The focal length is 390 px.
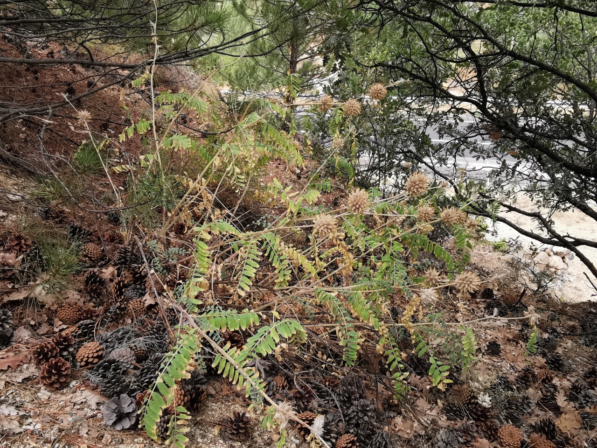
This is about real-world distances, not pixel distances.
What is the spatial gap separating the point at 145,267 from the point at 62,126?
2273 mm

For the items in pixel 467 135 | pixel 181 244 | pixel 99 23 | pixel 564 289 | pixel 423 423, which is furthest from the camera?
pixel 564 289

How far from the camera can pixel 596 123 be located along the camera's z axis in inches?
142

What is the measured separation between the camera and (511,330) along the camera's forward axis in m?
3.61

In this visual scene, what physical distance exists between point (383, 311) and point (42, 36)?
3.35m

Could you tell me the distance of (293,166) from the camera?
5051 mm

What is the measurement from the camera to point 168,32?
414cm

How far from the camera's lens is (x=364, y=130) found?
396cm

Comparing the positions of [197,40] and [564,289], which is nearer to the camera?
[197,40]

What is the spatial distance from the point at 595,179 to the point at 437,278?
224cm

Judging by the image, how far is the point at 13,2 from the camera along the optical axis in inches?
97.9

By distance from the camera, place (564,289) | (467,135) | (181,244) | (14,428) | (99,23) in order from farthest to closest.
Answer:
(564,289), (467,135), (99,23), (181,244), (14,428)

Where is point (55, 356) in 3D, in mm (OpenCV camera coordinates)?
(-1151, 626, 1842)

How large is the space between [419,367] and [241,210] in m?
2.13

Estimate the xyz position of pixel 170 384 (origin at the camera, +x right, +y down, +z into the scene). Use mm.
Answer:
(-414, 517, 1253)

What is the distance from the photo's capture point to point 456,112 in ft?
13.2

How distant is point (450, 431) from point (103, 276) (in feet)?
7.20

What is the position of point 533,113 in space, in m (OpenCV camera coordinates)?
(2.16, -1.01, 3.58)

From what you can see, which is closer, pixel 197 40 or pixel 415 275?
pixel 415 275

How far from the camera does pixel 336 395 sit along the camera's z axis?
212 centimetres

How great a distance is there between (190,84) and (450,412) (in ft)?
21.8

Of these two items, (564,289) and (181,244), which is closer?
(181,244)

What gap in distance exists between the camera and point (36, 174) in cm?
294
